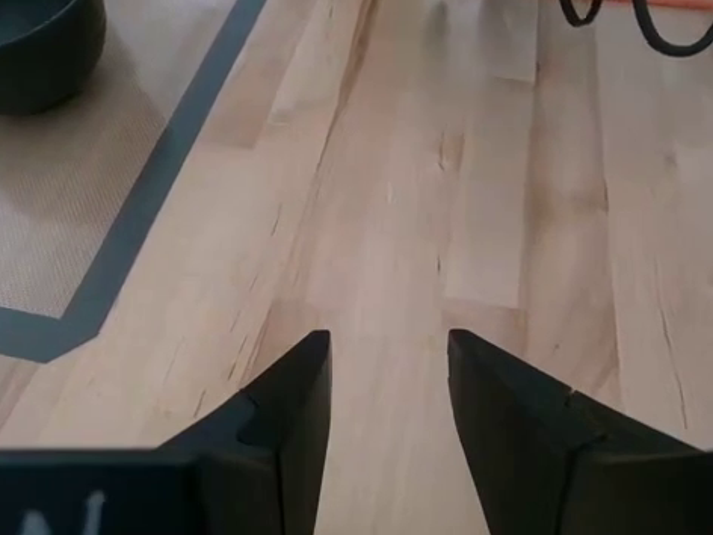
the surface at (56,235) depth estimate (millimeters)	296
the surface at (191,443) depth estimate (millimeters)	60
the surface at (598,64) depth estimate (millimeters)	373
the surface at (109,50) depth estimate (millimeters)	386
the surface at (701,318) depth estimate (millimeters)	265
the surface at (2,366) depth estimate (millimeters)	254
